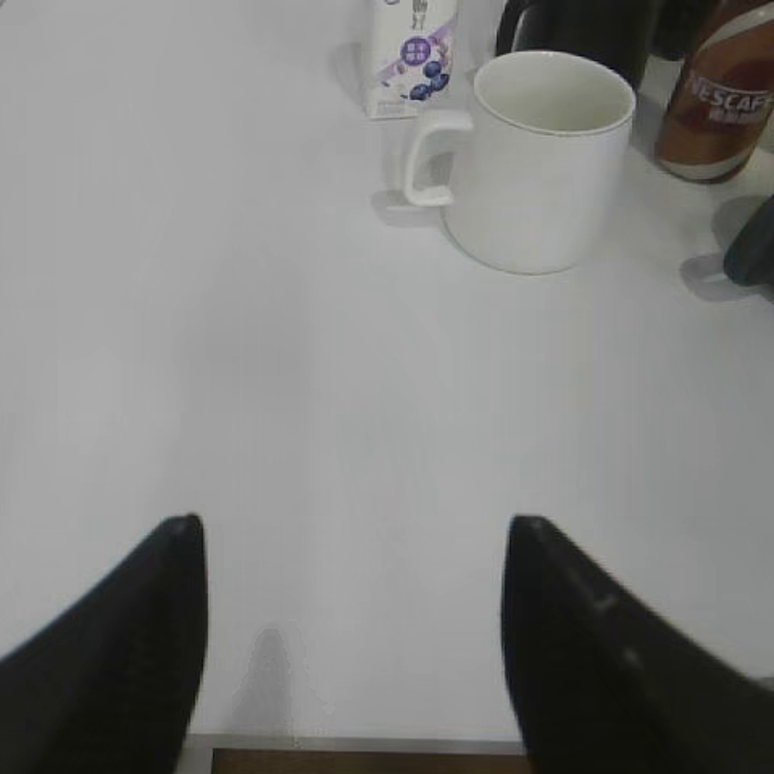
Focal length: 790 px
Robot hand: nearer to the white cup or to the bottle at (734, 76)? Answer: the white cup
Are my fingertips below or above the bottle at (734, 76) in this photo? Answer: below
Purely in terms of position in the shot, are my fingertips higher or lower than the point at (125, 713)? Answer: higher
